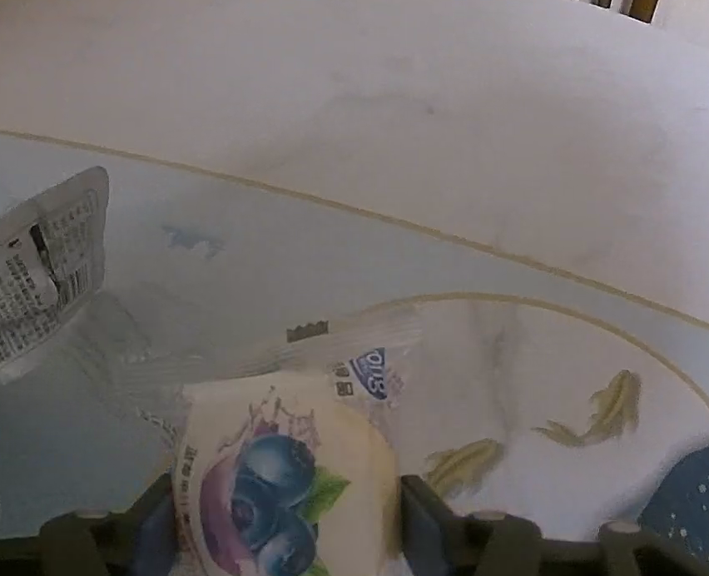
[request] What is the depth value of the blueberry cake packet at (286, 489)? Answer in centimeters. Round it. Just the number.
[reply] 11
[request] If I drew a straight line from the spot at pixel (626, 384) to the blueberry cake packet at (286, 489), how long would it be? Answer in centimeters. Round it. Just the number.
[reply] 15
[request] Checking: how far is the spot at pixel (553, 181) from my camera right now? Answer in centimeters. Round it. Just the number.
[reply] 28
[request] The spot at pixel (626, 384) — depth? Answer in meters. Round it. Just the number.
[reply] 0.22
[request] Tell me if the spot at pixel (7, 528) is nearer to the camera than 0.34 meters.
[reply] Yep
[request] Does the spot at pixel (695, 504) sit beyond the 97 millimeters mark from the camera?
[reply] Yep
